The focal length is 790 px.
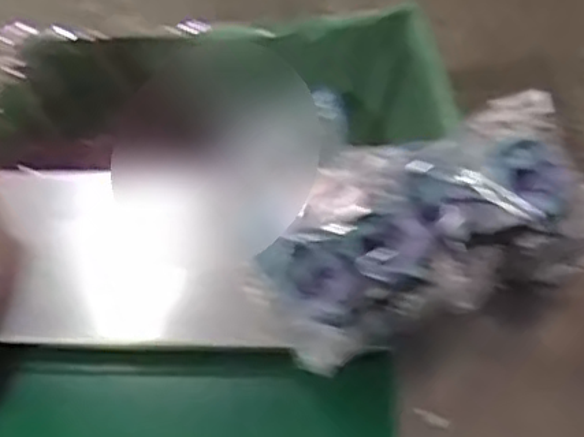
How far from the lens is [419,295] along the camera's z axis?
712 millimetres

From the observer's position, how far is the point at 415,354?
2.639 ft

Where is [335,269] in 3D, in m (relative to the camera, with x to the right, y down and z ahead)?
(0.040, 0.047, 0.716)

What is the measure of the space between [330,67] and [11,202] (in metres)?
0.64

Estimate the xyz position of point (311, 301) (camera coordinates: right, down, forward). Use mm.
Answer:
(17, 75, 712)

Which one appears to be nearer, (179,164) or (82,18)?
(179,164)

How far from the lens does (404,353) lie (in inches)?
31.40

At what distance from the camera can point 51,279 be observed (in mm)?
939

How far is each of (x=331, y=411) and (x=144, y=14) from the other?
1742 mm

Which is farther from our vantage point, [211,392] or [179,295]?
[179,295]

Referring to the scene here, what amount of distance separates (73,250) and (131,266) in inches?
2.93

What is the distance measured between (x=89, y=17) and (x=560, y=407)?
183.2cm

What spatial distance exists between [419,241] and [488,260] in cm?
8.0

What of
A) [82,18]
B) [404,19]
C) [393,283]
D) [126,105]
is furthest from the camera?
[82,18]

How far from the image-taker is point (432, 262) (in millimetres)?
711

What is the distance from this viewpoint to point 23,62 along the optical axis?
1279mm

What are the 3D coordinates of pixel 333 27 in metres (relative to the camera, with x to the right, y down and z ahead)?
(0.068, -0.316, 1.301)

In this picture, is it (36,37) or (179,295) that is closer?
(179,295)

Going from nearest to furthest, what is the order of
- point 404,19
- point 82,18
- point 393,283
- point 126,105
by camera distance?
point 393,283
point 404,19
point 126,105
point 82,18

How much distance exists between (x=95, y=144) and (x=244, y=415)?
30.14 inches

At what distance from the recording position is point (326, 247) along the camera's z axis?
721 mm

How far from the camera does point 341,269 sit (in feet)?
2.34

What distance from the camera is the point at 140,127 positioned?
1397 millimetres
